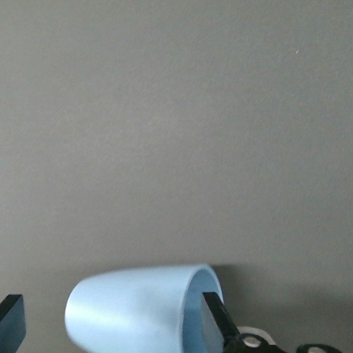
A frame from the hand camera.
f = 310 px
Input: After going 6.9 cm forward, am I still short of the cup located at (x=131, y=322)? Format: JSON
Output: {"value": false}
